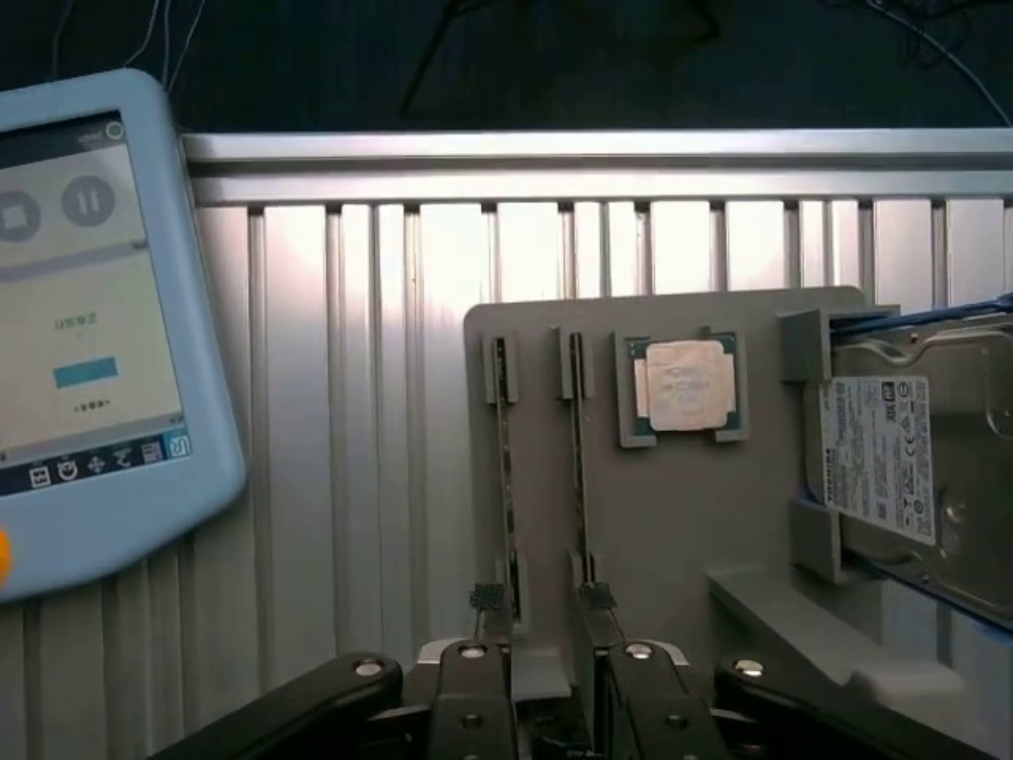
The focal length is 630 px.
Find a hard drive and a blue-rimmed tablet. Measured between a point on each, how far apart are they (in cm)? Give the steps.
Hard drive: pixel (910, 458), depth ≈ 23.3 cm
Blue-rimmed tablet: pixel (81, 317), depth ≈ 28.6 cm
Gap in the image plane ≈ 35.4 cm
Depth gap = 28.6 − 23.3 = 5.3 cm
Total distance = √(gap in the image plane² + depth gap²) = √(35.4² + 5.3²) = 35.8 cm
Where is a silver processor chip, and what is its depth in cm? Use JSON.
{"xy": [684, 385], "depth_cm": 30.3}
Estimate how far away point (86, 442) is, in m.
0.28
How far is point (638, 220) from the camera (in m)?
0.33
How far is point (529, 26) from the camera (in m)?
1.13
